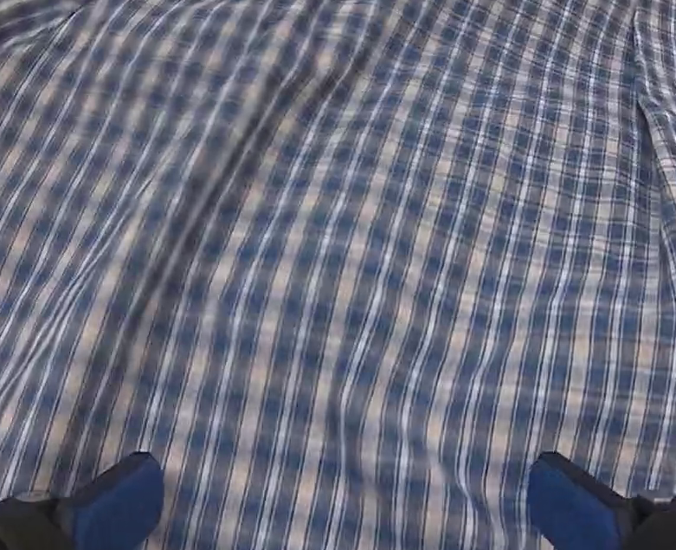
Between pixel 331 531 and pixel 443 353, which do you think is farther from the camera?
pixel 443 353

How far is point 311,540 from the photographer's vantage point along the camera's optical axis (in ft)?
0.439

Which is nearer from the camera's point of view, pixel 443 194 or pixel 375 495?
pixel 375 495

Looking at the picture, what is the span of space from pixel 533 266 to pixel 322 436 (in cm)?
7.2

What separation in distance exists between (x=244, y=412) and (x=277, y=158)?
75 millimetres

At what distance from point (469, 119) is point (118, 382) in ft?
0.421

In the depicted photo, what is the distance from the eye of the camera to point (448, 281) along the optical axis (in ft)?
0.547

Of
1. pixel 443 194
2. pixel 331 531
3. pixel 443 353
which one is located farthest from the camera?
pixel 443 194

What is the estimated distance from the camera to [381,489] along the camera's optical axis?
13.9 centimetres

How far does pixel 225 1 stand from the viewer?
21.6cm

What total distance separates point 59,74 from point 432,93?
12.5 cm

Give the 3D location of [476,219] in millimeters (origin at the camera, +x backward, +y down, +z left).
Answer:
(-177, -16, -38)

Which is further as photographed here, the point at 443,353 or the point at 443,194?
the point at 443,194

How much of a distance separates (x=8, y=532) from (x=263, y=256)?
10.2 cm

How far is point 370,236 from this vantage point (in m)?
0.173

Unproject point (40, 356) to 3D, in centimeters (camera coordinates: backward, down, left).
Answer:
(-15.3, 2.0, 7.6)

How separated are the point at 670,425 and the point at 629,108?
0.114 m

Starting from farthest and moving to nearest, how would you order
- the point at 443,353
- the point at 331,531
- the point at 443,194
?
the point at 443,194 > the point at 443,353 > the point at 331,531

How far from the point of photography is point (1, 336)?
155 mm

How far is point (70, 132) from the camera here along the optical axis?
0.616 ft

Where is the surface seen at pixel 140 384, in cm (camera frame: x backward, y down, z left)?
(-15.1, 2.6, 4.8)

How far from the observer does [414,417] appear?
0.148 meters

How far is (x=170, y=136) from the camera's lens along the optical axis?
0.613 ft
